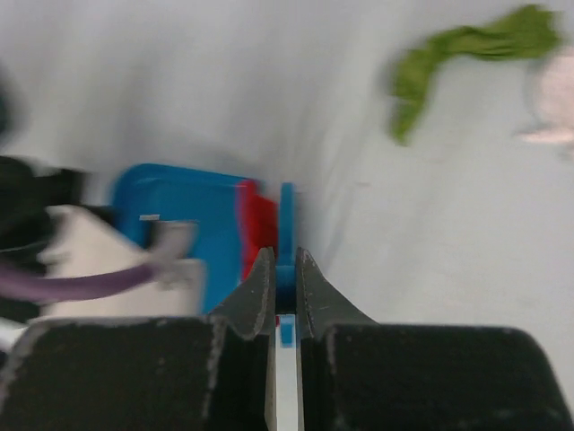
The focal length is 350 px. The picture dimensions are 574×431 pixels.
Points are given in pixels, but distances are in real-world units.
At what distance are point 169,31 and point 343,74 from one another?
0.507 ft

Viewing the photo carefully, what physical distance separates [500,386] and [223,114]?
283 millimetres

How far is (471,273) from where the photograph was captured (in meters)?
0.251

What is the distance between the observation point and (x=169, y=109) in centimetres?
29.3

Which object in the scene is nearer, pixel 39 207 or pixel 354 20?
pixel 39 207

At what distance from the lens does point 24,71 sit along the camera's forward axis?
317mm

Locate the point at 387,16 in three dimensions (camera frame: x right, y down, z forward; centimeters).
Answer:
(7.5, -15.5, 26.9)

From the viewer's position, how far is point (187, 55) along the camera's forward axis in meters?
0.293

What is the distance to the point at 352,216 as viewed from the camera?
266 mm

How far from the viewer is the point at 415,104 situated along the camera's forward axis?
10.09 inches

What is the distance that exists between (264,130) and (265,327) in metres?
0.227

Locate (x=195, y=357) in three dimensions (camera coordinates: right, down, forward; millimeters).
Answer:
(-9, 13, 33)

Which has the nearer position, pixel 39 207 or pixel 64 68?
pixel 39 207

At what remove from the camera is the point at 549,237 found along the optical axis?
0.801ft

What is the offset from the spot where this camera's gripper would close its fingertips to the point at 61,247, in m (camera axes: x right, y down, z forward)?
(-0.111, -0.002, 0.020)

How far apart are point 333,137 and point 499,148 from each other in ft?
0.395

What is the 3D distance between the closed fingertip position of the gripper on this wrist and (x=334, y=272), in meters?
0.124

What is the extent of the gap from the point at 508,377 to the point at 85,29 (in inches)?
15.37

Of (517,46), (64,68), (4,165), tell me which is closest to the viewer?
(4,165)

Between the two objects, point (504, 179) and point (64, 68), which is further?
point (64, 68)

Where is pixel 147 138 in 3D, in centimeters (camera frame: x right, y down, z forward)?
(-12.1, -6.7, 29.5)

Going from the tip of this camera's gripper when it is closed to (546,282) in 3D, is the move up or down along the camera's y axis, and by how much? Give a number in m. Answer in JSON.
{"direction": "down", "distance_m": 0.028}

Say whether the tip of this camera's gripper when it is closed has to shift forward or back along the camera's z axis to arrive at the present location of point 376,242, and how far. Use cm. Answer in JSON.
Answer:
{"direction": "forward", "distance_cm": 11.3}

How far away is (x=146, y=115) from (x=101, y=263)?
17.9 cm

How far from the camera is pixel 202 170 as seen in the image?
285mm

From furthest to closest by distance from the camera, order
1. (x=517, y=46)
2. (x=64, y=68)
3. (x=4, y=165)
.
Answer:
(x=64, y=68) > (x=517, y=46) > (x=4, y=165)

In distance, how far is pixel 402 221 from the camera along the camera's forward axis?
0.260 meters
